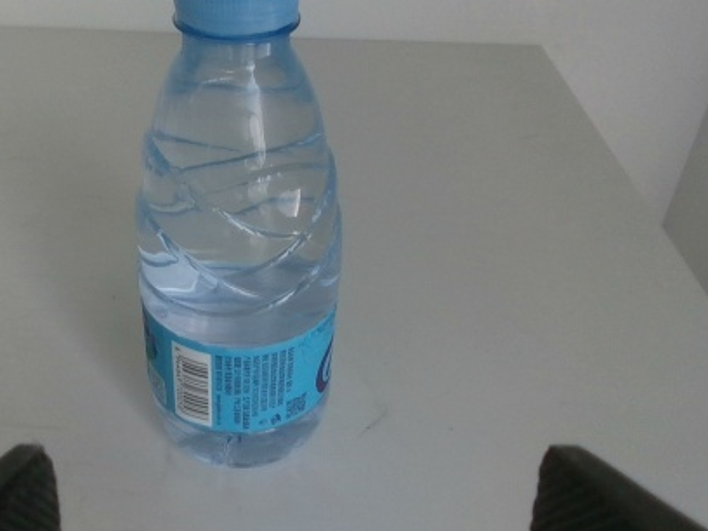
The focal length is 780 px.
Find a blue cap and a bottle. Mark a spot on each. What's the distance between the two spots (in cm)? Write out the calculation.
Blue cap: at (226, 4), depth ≈ 19.0 cm
Bottle: at (236, 207), depth ≈ 21.6 cm
Gap across the image ≈ 4.6 cm
Depth gap = 21.6 - 19.0 = 2.6 cm
Straight-line distance = sqrt(gap across the image^2 + depth gap^2) = sqrt(4.6^2 + 2.6^2) = 5.3 cm
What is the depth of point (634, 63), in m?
0.618
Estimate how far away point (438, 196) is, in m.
0.433
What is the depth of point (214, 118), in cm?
20.8
